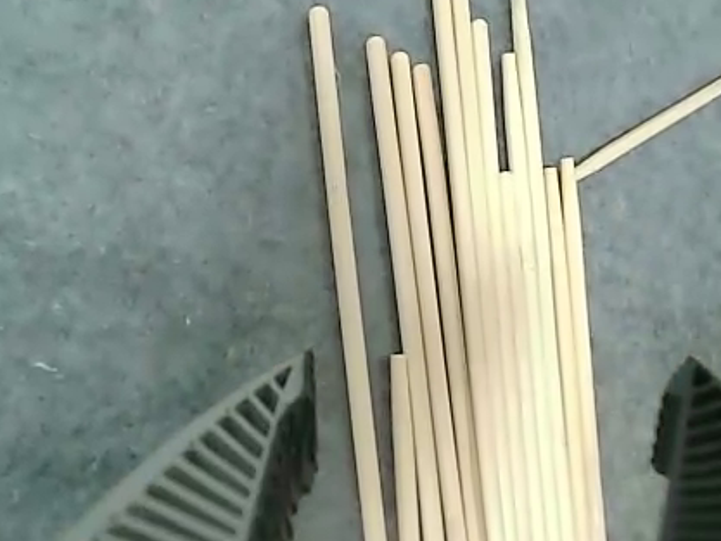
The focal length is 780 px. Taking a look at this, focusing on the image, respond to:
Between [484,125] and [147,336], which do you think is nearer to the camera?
[147,336]

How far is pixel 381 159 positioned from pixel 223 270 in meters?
0.056

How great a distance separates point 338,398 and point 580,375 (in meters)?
0.083

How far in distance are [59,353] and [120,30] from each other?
3.10 inches

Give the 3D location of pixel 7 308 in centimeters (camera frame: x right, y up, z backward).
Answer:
(-7.6, -0.8, -17.2)

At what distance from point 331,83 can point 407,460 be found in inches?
4.12

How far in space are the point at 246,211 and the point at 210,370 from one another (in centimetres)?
4.1

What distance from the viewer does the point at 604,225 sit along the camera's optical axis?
10.25 inches

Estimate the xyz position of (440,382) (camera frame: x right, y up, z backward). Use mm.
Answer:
(22, -32, -219)

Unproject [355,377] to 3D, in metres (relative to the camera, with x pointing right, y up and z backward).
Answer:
(-0.001, -0.028, -0.207)

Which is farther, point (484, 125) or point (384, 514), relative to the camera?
point (484, 125)

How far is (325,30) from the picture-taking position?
0.215 metres

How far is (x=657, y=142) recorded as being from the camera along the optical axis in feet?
0.913

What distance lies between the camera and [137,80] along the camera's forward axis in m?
0.191

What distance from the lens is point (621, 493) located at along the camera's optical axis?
249 millimetres

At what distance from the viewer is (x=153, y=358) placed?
0.185m

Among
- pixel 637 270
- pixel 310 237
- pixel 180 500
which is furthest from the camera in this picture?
pixel 637 270

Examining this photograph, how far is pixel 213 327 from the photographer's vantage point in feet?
0.632

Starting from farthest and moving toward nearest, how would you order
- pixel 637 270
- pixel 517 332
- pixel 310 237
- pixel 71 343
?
pixel 637 270 → pixel 517 332 → pixel 310 237 → pixel 71 343

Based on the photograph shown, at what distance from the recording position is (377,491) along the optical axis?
20.6cm

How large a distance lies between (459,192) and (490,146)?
1.9 cm

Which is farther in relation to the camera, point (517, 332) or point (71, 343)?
point (517, 332)

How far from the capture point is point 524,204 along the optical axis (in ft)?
0.778
